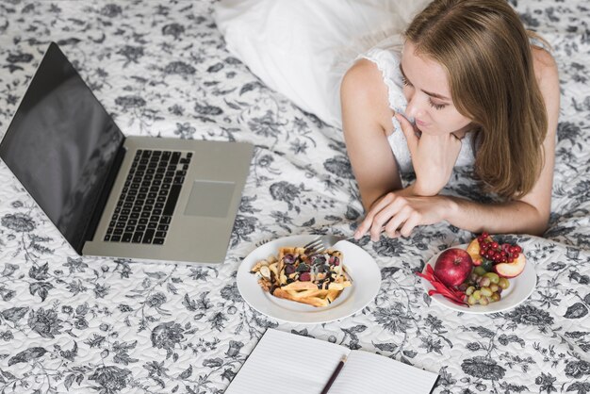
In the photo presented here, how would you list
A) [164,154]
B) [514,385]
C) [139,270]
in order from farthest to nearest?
1. [164,154]
2. [139,270]
3. [514,385]

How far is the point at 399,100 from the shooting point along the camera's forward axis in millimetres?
1620

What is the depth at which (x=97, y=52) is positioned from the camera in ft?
6.93

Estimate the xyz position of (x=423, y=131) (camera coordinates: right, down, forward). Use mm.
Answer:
(261, -133, 1521)

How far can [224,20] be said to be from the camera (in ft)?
6.69

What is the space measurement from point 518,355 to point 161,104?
110cm

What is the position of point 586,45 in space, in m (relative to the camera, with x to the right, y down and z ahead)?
(0.78, -0.40, 2.01)

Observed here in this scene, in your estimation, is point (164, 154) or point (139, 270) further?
point (164, 154)

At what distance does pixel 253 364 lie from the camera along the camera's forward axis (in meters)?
1.26

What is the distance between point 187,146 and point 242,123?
0.16 metres

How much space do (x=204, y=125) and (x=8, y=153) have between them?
554mm

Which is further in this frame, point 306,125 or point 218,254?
point 306,125

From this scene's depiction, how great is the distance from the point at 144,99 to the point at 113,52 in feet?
0.86

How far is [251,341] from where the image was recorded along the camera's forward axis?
132 cm

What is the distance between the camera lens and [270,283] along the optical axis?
1379mm

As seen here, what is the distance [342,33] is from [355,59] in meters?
0.24

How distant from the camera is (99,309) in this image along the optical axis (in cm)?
140

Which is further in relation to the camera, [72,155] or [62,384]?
[72,155]

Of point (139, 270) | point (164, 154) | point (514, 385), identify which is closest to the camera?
point (514, 385)

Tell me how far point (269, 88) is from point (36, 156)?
70cm

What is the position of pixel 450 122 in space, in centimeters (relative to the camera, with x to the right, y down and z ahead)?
(30, -15, 147)

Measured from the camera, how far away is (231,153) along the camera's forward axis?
1.76 m

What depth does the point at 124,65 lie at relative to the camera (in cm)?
206
